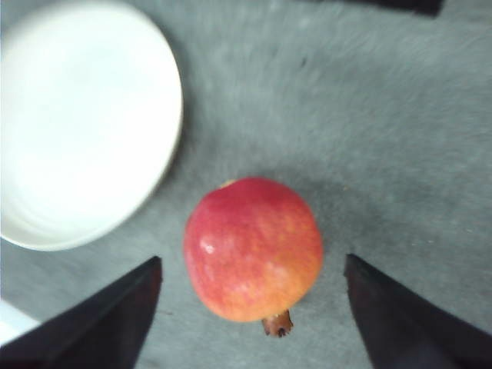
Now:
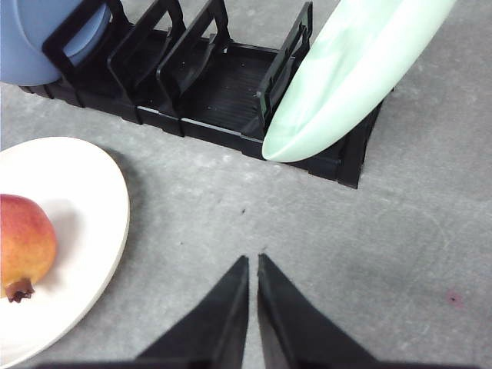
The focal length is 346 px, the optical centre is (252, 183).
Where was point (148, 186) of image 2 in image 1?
[191, 51]
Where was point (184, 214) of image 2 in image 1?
[238, 76]
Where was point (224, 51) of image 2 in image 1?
out of view
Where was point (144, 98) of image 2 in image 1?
out of view
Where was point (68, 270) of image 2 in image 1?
[129, 147]
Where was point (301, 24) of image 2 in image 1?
out of view
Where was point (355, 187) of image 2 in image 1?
[434, 15]
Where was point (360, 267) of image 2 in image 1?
[445, 104]
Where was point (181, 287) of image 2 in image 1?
[248, 149]
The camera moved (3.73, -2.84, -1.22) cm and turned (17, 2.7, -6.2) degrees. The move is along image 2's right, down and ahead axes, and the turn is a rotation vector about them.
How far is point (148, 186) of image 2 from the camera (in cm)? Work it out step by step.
In image 1: (191, 51)
Lens distortion: small
With the camera's turn undone = (191, 51) rotated by (-17, -2.7, 6.2) degrees = (187, 153)
Parallax in x = 187 − 148 = 39 px
Pixels from centre = 187 − 252 = -65 px
Depth = (focal length × move right − pixels from centre × move ahead) ÷ parallax = (346 × 3.73 − (-65) × (-1.22)) ÷ 39 = (1290.58 − 79.3) ÷ 39 = 1211.28 ÷ 39 = 31.1 cm
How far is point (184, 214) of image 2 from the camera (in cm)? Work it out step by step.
In image 1: (238, 76)
Lens distortion: small
With the camera's turn undone = (238, 76) rotated by (-17, -2.7, 6.2) degrees = (228, 180)
Parallax in x = 228 − 184 = 44 px
Pixels from centre = 228 − 252 = -24 px
Depth = (focal length × move right − pixels from centre × move ahead) ÷ parallax = (346 × 3.73 − (-24) × (-1.22)) ÷ 44 = (1290.58 − 29.28) ÷ 44 = 1261.3 ÷ 44 = 28.7 cm
